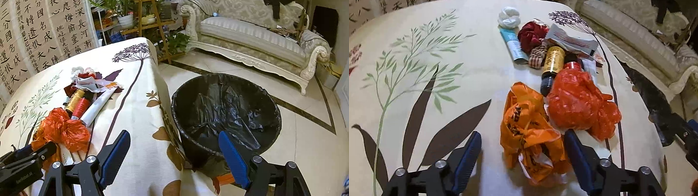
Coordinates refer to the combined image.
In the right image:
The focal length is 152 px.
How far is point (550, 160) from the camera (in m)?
0.097
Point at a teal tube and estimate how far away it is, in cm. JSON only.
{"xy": [514, 45], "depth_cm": 20.1}
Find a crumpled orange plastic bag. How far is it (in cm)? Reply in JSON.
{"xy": [530, 135], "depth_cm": 9.5}
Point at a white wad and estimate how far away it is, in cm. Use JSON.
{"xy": [509, 18], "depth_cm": 23.2}
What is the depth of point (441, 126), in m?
0.126
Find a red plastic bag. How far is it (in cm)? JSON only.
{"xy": [580, 102], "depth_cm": 10.9}
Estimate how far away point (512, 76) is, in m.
0.177
